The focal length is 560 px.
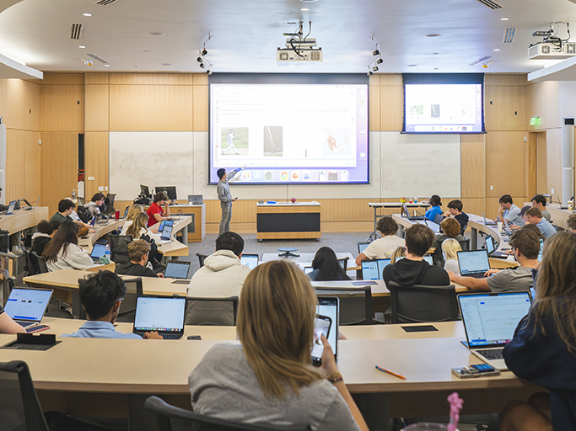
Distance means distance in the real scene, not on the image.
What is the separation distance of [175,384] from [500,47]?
10.3 metres

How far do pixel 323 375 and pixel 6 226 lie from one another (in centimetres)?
879

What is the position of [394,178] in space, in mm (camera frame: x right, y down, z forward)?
(2696, -931, 14265)

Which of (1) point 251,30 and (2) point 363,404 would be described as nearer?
(2) point 363,404

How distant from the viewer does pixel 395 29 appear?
9.19 m

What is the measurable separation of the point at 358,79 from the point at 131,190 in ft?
20.6

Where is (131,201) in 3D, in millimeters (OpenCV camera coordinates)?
(-3900, -347, 13983)

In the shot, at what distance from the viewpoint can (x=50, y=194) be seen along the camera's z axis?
47.5 ft

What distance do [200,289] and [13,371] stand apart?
2.01 m

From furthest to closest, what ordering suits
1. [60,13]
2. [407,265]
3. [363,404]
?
[60,13]
[407,265]
[363,404]

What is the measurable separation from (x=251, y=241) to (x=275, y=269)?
440 inches

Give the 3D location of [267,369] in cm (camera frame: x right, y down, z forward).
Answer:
(-5, 41, 150)

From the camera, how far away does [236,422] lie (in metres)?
1.41

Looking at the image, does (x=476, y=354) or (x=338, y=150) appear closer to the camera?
(x=476, y=354)

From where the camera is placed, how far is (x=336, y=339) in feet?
8.12

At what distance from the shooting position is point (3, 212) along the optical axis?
10.0 meters

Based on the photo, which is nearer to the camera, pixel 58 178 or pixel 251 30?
pixel 251 30

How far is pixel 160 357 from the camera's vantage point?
2474 mm

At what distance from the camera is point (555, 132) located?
13.6 meters

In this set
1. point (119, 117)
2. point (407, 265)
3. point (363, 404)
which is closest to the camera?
point (363, 404)

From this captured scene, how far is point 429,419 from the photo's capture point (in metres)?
3.39

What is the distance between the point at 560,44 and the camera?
806 cm

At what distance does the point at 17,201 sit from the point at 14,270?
2.79m
